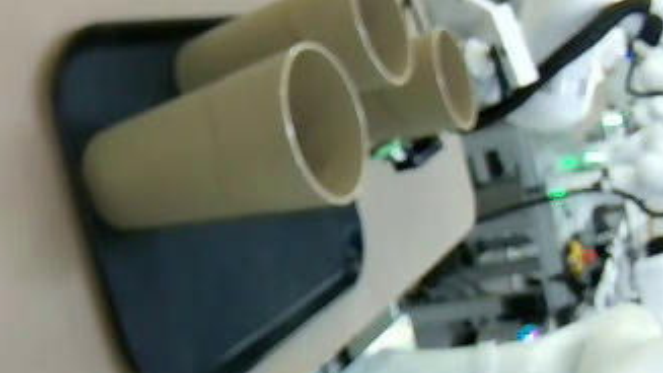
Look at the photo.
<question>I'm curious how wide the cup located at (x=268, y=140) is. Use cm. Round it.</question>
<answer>7 centimeters</answer>
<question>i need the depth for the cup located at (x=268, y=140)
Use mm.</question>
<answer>I'd estimate 353 millimeters.</answer>
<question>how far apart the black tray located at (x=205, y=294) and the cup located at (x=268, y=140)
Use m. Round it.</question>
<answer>Somewhere around 0.20 meters.</answer>
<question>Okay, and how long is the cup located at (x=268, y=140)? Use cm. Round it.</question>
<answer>Roughly 17 centimeters at its longest.</answer>
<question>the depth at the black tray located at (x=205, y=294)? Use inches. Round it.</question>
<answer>Somewhere near 21 inches.</answer>
